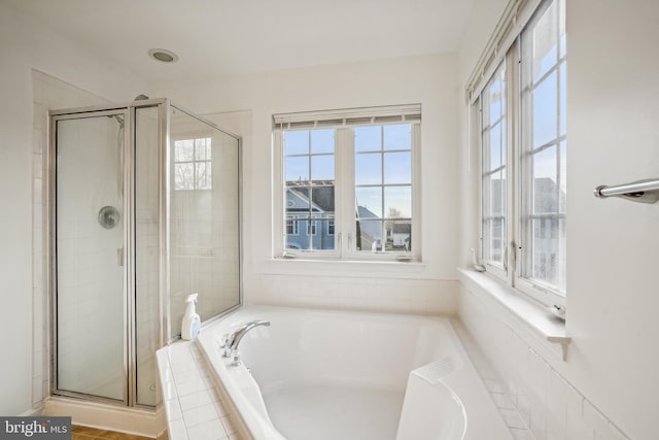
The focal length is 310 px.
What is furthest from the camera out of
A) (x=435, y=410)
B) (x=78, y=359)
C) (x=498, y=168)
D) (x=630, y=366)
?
(x=78, y=359)

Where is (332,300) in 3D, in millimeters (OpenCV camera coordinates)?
(19, 602, 2297)

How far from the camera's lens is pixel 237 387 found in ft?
3.93

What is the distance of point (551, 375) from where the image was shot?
0.86 metres

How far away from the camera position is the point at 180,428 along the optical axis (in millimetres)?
1002

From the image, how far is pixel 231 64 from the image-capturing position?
2307 millimetres

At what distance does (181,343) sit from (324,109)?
1.82 meters

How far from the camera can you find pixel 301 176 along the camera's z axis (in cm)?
245

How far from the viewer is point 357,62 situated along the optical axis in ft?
7.39

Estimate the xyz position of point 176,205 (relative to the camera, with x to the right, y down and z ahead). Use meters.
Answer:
(-0.90, -0.08, 1.80)

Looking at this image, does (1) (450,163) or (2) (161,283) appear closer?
(2) (161,283)

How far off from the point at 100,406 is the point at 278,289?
4.07ft

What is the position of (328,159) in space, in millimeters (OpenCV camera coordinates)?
(-4, -477, 2406)

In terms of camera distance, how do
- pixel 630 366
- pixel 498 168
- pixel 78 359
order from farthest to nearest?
1. pixel 78 359
2. pixel 498 168
3. pixel 630 366

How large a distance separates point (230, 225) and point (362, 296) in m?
1.13

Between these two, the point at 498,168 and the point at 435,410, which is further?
the point at 498,168

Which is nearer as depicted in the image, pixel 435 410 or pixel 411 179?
pixel 435 410

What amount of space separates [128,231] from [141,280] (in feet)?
0.96

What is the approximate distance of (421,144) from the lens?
86.4 inches

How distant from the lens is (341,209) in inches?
93.4

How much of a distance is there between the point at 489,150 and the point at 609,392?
1331 millimetres

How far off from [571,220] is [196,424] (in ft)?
4.22

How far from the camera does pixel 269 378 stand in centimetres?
193
